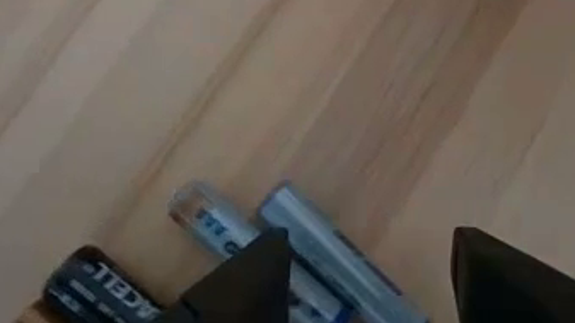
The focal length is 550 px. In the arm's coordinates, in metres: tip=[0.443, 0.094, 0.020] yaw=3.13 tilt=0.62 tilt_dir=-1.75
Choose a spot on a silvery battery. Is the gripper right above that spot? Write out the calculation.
Silvery battery: at (333, 257)
Spot straight below the gripper: (362, 255)
Error right in the picture ≈ -0.006 m
Error up in the picture ≈ -0.001 m
Picture right, in the arm's axes = (cos(yaw), sin(yaw)) = (cos(3.13), sin(3.13)) = (-1.000, 0.012)
Picture up, in the arm's axes = (-sin(yaw), cos(yaw)) = (-0.012, -1.000)
Move = error right · picture right + error up · picture up = -0.006 · (-1.000, 0.012) + (-0.001) · (-0.012, -1.000) = (0.006, 0.001) m
New position = tip + move = (0.443, 0.094) + (0.006, 0.001) = (0.449, 0.095) m
Distance to move = √(0.006² + 0.001²) = 0.006 m
Lined up (within 0.02 m)? 0.006 < 0.02, so yes
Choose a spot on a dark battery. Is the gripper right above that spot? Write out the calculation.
Dark battery: at (94, 298)
Spot straight below the gripper: (362, 255)
Error right in the picture ≈ -0.052 m
Error up in the picture ≈ -0.009 m
Picture right, in the arm's axes = (cos(yaw), sin(yaw)) = (cos(3.13), sin(3.13)) = (-1.000, 0.012)
Picture up, in the arm's axes = (-sin(yaw), cos(yaw)) = (-0.012, -1.000)
Move = error right · picture right + error up · picture up = -0.052 · (-1.000, 0.012) + (-0.009) · (-0.012, -1.000) = (0.052, 0.008) m
New position = tip + move = (0.443, 0.094) + (0.052, 0.008) = (0.495, 0.102) m
Distance to move = √(0.052² + 0.008²) = 0.053 m
Lined up (within 0.02 m)? 0.053 ≥ 0.02, so no
